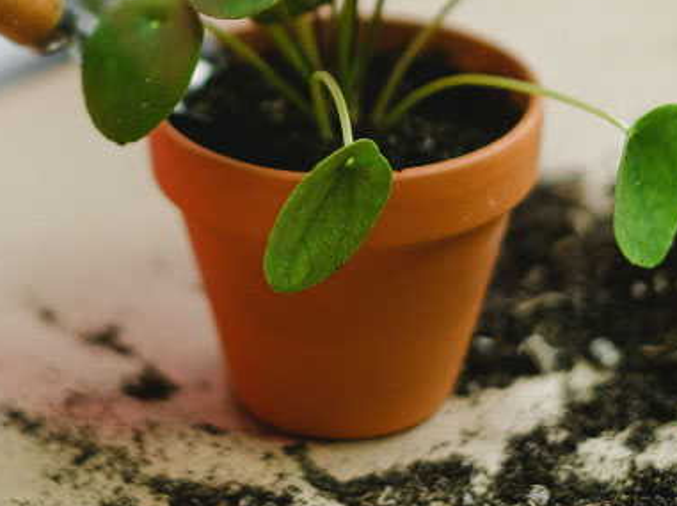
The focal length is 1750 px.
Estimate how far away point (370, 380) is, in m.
0.44
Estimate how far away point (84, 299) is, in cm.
51.5
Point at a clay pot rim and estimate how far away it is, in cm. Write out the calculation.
Pixel: (414, 171)
Edges: (191, 153), (539, 96)
Apparent size = sqrt((539 - 191)^2 + (153 - 96)^2) = 353 px
True size: about 8.6 cm
Depth = focal length * true size / apparent size = 1750 * 8.6 / 353 = 42.6 cm
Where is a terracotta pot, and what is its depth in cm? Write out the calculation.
Pixel: (375, 295)
Edges: (226, 363), (539, 139)
Apparent size = sqrt((539 - 226)^2 + (363 - 139)^2) = 385 px
True size: about 9.6 cm
Depth = focal length * true size / apparent size = 1750 * 9.6 / 385 = 43.6 cm
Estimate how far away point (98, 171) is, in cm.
58.6
